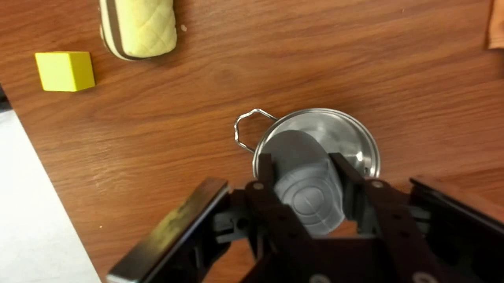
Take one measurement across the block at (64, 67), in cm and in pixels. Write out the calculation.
Physical size ≈ 3.2 cm
Edges: (63, 51), (66, 91)
Size in the image = sqrt((66 - 63)^2 + (91 - 51)^2) = 40 px
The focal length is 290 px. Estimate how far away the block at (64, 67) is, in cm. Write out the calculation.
Depth = focal length * physical size / size in the image = 290 * 3.2 / 40 = 23.2 cm
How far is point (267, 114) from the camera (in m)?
0.26
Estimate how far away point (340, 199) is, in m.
0.15
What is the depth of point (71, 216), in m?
0.33
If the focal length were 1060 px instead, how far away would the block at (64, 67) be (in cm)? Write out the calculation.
Depth = focal length * physical size / size in the image = 1060 * 3.2 / 40 = 84.8 cm
